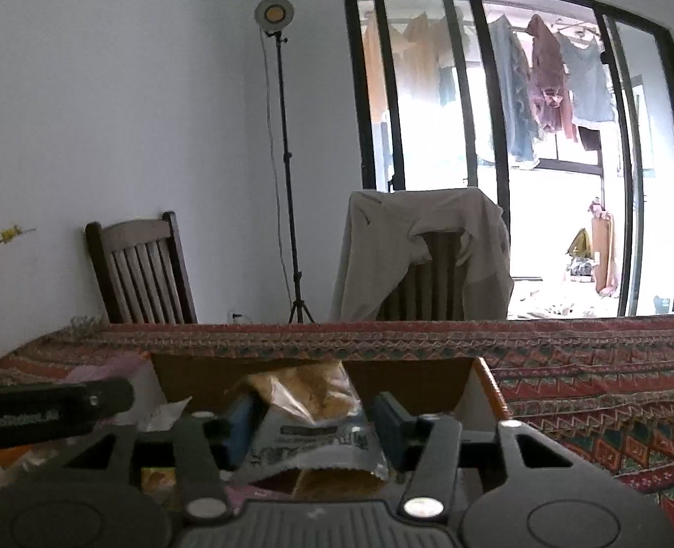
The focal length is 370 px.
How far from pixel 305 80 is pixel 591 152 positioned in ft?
9.860

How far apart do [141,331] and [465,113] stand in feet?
6.163

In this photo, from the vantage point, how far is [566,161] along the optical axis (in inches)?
120.60

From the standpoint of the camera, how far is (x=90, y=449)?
6.4 centimetres

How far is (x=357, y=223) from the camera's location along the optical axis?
113.8cm

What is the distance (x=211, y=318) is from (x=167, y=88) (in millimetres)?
920

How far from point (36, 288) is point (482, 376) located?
2.744 feet

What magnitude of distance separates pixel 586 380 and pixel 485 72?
6.238 feet

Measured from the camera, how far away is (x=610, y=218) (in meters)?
2.968

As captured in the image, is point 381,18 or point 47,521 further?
point 381,18

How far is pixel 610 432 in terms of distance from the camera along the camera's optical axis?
0.253 meters

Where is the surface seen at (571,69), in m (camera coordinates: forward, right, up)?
(2.137, 1.844, 1.658)

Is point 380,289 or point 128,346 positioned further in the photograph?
point 380,289

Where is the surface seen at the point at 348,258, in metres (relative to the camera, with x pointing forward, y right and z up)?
(1.161, 0.037, 0.049)

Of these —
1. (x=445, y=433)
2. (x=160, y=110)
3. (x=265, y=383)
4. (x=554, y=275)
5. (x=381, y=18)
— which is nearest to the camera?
(x=445, y=433)

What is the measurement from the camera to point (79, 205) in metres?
0.744

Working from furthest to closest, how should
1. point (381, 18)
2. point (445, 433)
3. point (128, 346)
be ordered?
1. point (381, 18)
2. point (128, 346)
3. point (445, 433)

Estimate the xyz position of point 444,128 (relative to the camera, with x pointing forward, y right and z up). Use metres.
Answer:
(1.889, 0.601, 0.820)

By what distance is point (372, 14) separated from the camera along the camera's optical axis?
5.746ft

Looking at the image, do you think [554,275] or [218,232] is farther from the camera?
[554,275]

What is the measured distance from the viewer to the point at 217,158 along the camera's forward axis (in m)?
1.515

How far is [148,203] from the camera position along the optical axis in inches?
40.93

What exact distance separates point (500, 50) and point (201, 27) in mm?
1896
